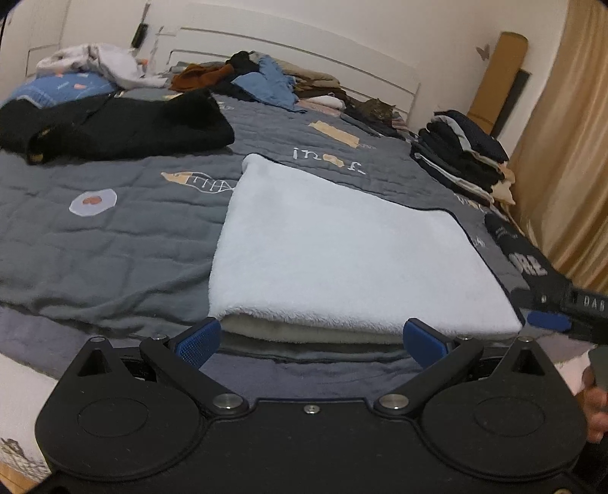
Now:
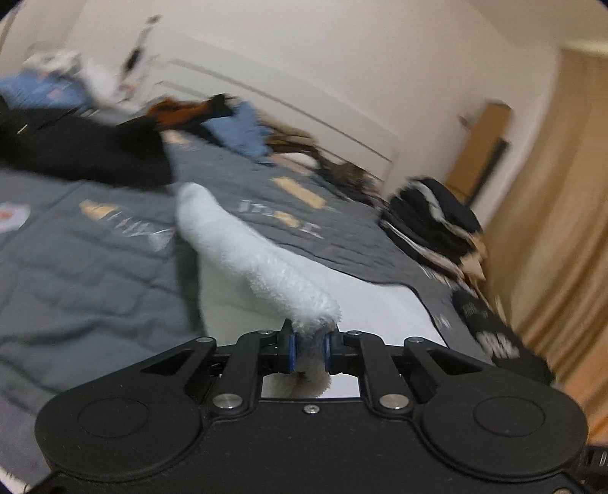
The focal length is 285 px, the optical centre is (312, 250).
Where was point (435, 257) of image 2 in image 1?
[467, 185]
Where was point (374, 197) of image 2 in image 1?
[402, 130]
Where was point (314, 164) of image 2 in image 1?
[340, 104]
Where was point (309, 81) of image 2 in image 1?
[324, 27]
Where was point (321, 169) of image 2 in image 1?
[348, 108]
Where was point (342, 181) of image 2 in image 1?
[371, 118]
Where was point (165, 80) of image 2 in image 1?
[179, 47]
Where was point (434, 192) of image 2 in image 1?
[460, 124]
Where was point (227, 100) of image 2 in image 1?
[249, 56]
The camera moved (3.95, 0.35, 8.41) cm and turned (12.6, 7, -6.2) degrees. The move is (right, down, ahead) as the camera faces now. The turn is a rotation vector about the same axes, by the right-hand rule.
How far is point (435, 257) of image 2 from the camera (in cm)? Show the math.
Match in image 1: (467, 185)
Lens distortion: too large to triangulate
Depth by eye ≈ 91.0 cm
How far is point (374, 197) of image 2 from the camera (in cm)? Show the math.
Match in image 1: (402, 130)
Lens distortion: too large to triangulate
Depth by eye ≈ 181.6 cm
